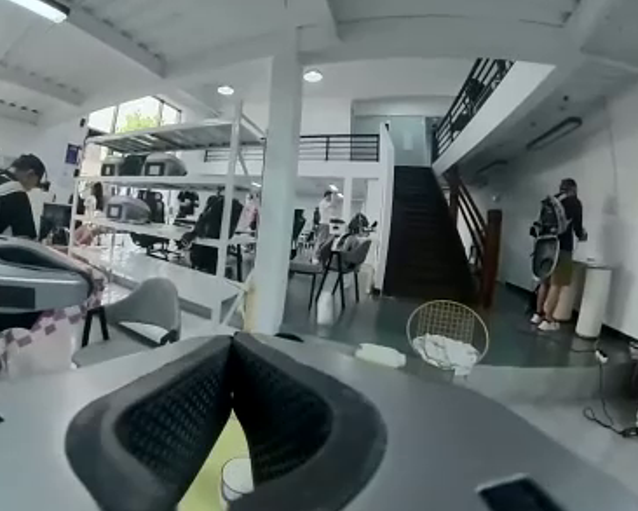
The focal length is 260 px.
### Estimate the distance from the camera to the spot at (x=189, y=39).
1.76 m

### I'm wondering how far the spot at (x=274, y=168) is from the spot at (x=468, y=95).
4.54 m

### How far does the camera sit from the spot at (x=358, y=2)?
1.49 m

### Is the spot at (x=468, y=95) at less than 10 m from the camera?
Yes

### The spot at (x=274, y=168) or the spot at (x=321, y=166): which one is nearer the camera?
The spot at (x=274, y=168)

